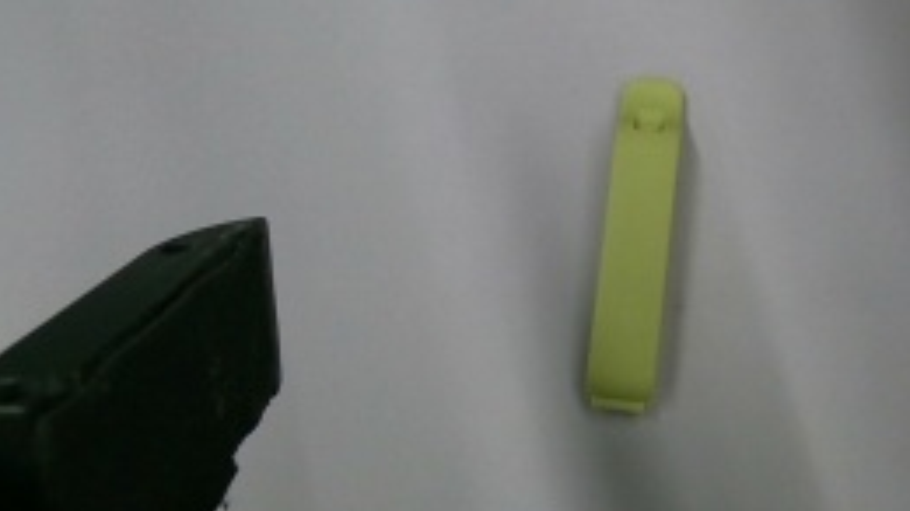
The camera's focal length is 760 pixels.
Q1. I'm about to grab the lime-green plastic clip. How wide is it? No need to be exact. Tell me briefly.
A1. In reality, the lime-green plastic clip is 13 mm wide.

Q2. Range to the lime-green plastic clip? No need to be exact. Use a full sentence.
A2. The camera sees the lime-green plastic clip at a depth of 160 mm.

Q3. I'm curious how long the lime-green plastic clip is. No need to be exact. Use a full sentence.
A3. The maximum extent of the lime-green plastic clip is roughly 68 mm.

